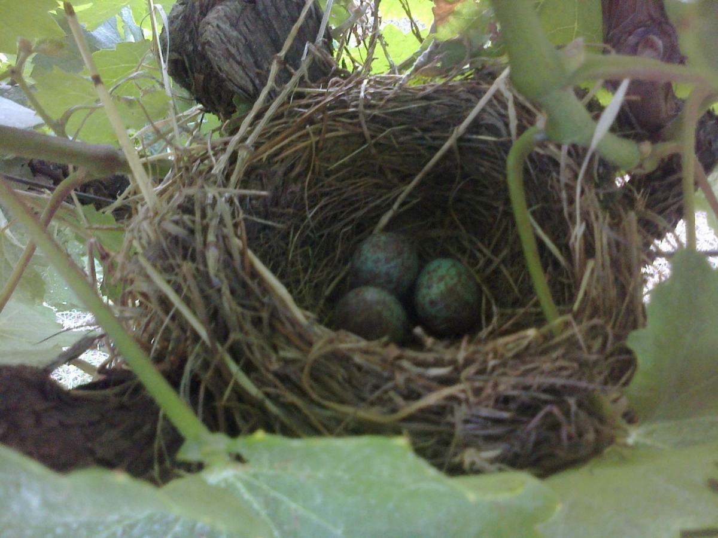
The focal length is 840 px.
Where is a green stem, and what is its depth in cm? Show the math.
Location: (525, 220)
Opposite edges: (519, 137), (555, 330)
Span in pixels = √((555 - 519)² + (330 - 137)²) = 196 px
Actual span ≈ 5.0 cm
Depth = focal length × actual span / span in pixels = 840 × 5.0 / 196 = 21.4 cm
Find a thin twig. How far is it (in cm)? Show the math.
Location: (441, 152)
Opposite edges: (374, 232), (507, 69)
Span in pixels = √((507 - 374)² + (232 - 69)²) = 210 px
Actual span ≈ 6.8 cm
Depth = focal length × actual span / span in pixels = 840 × 6.8 / 210 = 27.2 cm
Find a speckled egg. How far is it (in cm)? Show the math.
Location: (447, 297)
Opposite edges: (442, 258), (452, 336)
Span in pixels = √((452 - 442)² + (336 - 258)²) = 79 px
Actual span ≈ 2.6 cm
Depth = focal length × actual span / span in pixels = 840 × 2.6 / 79 = 27.6 cm
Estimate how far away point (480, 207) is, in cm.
29.0
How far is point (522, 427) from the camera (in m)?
0.189
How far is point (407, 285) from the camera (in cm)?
29.4
